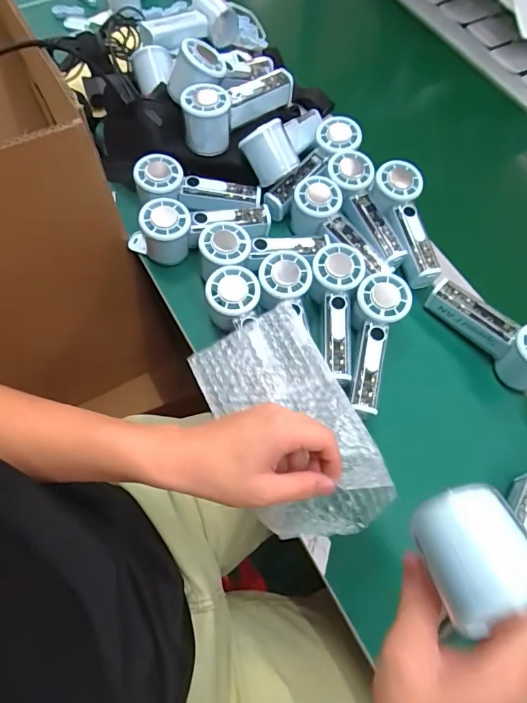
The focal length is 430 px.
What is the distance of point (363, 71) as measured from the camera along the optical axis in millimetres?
1023

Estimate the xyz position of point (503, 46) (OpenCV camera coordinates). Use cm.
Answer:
(40.6, -51.6, 72.1)

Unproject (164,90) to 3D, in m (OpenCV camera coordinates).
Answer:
(-0.125, -0.330, 0.539)

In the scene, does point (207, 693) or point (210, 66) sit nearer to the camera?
point (207, 693)

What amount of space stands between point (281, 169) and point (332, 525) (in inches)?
15.67

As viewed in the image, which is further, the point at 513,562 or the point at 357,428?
the point at 357,428

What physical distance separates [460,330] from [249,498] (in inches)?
12.88

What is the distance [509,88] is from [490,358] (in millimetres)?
487

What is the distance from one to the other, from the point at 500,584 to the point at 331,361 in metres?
0.270

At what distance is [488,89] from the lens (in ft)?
2.423

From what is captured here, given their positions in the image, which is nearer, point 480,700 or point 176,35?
point 480,700

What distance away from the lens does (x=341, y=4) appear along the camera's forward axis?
3.179ft

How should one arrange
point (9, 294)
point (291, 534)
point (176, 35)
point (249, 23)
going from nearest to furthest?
1. point (291, 534)
2. point (9, 294)
3. point (176, 35)
4. point (249, 23)

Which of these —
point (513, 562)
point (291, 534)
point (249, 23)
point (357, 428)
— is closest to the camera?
point (513, 562)

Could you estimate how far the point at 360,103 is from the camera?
103.4 cm

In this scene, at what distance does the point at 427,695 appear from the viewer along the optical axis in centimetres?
21.7

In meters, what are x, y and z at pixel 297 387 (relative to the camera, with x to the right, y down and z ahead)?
(0.033, 0.035, 0.420)

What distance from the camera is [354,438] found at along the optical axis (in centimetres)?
36.9

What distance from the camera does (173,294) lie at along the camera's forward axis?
20.70 inches

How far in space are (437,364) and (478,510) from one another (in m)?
0.333

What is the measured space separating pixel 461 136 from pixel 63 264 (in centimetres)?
79.8

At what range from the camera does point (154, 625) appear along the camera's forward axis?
0.370 m

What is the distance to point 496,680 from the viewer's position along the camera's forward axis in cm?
21.5
